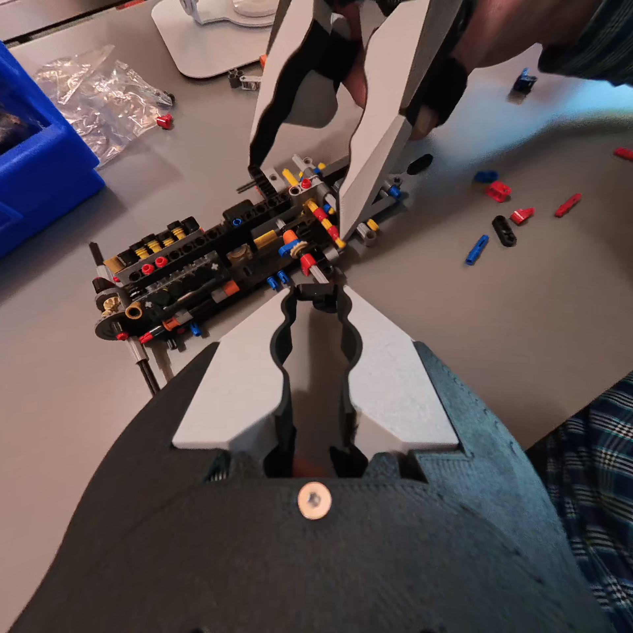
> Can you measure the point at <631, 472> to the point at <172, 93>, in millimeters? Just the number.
425
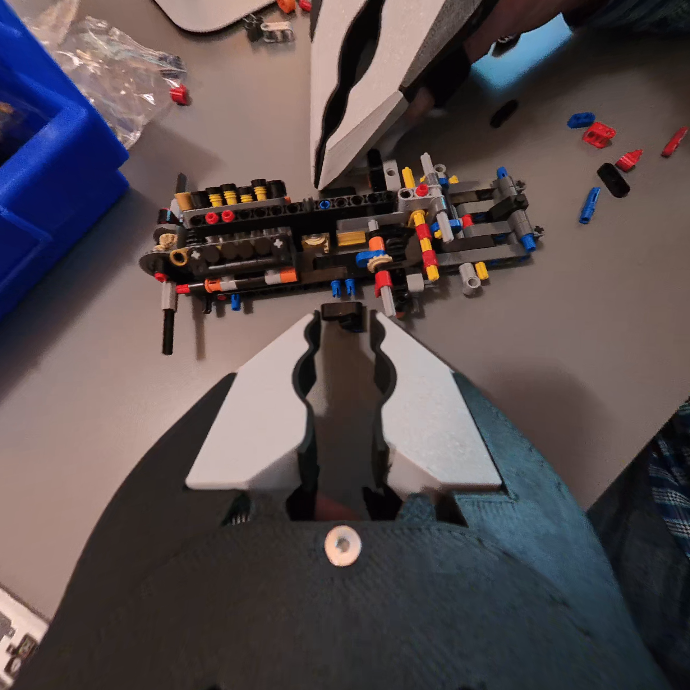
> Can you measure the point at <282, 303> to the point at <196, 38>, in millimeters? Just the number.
234
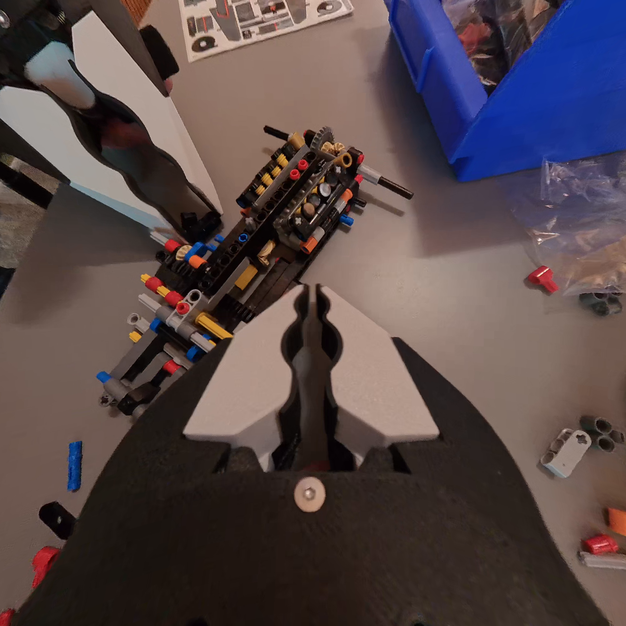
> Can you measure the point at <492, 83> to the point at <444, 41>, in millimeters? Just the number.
38
